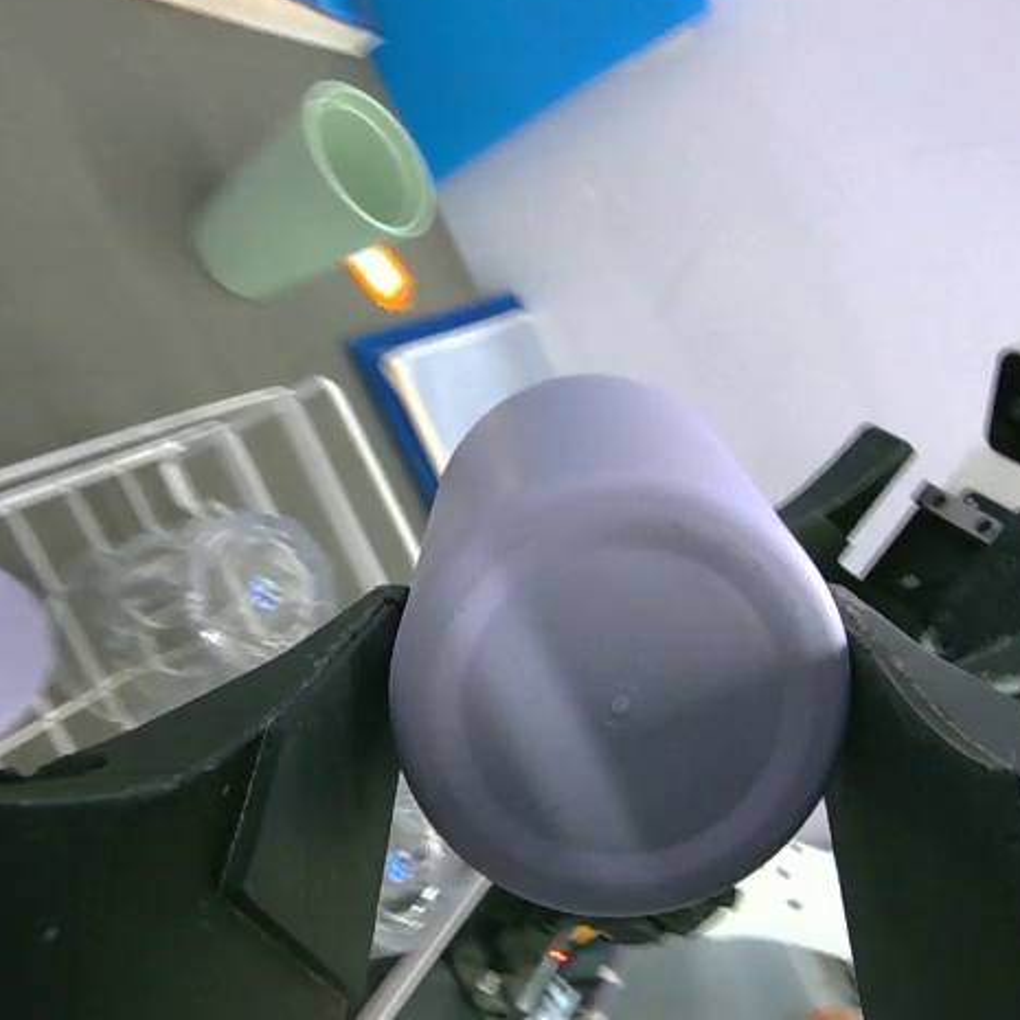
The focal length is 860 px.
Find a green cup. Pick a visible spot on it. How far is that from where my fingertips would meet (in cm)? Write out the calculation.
Where the fingertips would meet: pixel (611, 605), depth: about 14.9 cm
Green cup: pixel (270, 224), depth: about 47.7 cm
Forward = object depth - fingertip depth = 47.7 - 14.9 = 32.8 cm
Right of the fingertips: about -18.8 cm
Down from the fingertips: about -17.0 cm
Total distance = sqrt(forward^2 + right^2 + down^2) = sqrt(32.8^2 + (-18.8)^2 + (-17.0)^2) = 41.5 cm
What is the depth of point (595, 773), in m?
0.111
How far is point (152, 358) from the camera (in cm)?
47.1
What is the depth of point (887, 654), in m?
0.107
